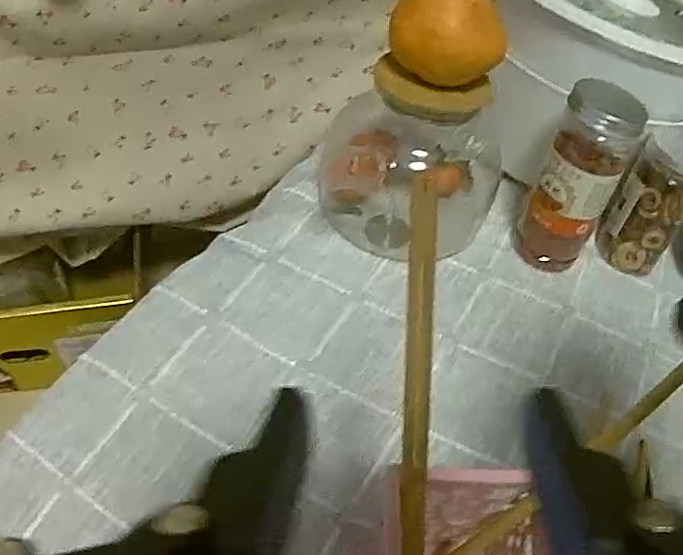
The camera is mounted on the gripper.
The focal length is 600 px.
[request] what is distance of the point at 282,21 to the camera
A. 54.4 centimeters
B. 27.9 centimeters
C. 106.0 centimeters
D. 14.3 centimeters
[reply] A
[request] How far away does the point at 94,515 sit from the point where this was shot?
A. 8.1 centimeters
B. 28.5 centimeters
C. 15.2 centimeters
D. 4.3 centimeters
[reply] B
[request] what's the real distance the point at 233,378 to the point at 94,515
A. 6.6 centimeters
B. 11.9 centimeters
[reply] B
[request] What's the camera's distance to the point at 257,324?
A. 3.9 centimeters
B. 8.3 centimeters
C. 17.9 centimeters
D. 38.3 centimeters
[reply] D
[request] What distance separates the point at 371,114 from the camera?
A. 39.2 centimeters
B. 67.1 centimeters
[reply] A
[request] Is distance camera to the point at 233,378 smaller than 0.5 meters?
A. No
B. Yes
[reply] B
